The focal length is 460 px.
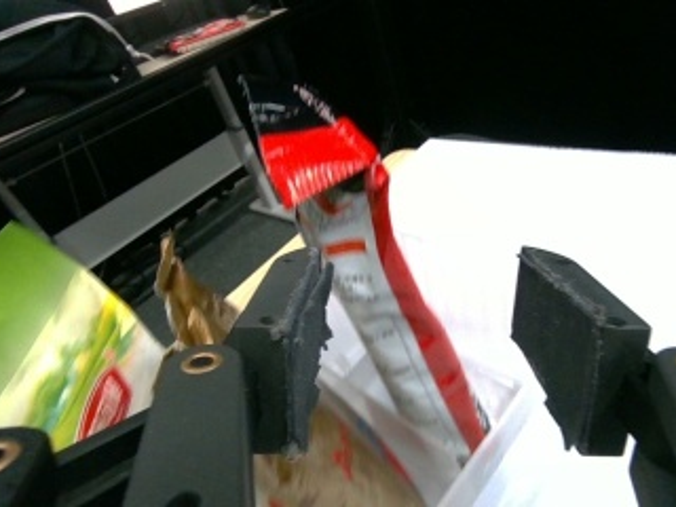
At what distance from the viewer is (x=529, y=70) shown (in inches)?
49.94

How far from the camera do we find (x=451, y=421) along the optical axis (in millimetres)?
207

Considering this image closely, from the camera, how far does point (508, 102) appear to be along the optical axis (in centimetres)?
137.9

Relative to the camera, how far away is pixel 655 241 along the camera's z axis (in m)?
0.341

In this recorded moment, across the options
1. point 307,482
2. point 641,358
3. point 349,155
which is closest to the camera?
point 641,358

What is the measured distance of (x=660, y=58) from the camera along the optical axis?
3.327 feet

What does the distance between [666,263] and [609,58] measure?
1.020m

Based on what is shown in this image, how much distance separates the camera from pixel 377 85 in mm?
1533

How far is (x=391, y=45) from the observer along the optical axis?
144.0 cm

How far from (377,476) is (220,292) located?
59.44 inches

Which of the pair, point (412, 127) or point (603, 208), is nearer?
point (603, 208)

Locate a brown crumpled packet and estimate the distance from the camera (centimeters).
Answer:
(186, 307), 14.7 centimeters

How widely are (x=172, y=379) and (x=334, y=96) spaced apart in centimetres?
153.1

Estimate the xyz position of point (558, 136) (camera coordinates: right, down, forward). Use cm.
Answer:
(66.8, -35.4, 132.6)

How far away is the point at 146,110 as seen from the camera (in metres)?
1.693

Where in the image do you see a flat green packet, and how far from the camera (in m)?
(28, 339), 0.165 m

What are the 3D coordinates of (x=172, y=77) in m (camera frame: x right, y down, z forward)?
(-0.368, -0.396, 1.064)

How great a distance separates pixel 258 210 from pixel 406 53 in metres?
0.886

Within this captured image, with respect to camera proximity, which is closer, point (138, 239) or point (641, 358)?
point (641, 358)
